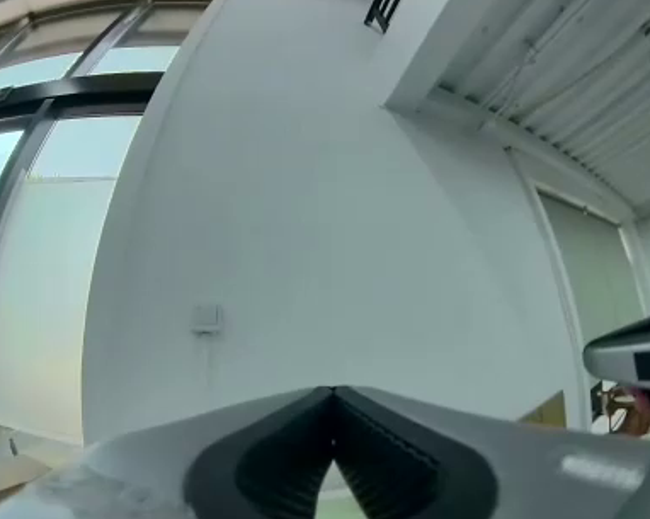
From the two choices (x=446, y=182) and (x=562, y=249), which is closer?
(x=446, y=182)

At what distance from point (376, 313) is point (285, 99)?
3.475 ft

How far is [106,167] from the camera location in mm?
1082

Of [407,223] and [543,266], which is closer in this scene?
[407,223]

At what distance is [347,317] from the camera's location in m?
0.83

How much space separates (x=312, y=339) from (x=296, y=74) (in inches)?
52.58

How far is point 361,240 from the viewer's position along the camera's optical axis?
948mm

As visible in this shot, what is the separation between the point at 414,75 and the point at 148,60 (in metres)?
1.97

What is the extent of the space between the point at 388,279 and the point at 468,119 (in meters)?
1.29

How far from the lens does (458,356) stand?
0.89 meters

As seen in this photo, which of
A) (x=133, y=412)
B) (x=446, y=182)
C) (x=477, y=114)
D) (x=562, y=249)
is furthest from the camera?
(x=562, y=249)

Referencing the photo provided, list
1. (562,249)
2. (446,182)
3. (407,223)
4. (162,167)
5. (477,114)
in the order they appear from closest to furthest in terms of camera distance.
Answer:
(162,167), (407,223), (446,182), (477,114), (562,249)

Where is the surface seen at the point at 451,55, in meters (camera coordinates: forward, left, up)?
(0.977, -0.616, 0.996)

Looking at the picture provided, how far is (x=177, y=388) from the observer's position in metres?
0.62

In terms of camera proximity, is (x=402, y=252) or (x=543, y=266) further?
(x=543, y=266)

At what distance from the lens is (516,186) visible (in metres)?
1.47

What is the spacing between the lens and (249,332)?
2.413 feet

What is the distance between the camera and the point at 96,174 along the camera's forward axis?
1.05 metres

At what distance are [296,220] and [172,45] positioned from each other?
7.180 feet

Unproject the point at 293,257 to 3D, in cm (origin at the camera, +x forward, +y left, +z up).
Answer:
(85.3, 10.5, 0.5)

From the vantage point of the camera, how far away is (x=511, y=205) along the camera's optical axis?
1.36m

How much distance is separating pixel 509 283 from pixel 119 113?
241.4 cm

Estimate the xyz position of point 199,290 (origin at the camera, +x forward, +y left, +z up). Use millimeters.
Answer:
(736, 382, -94)
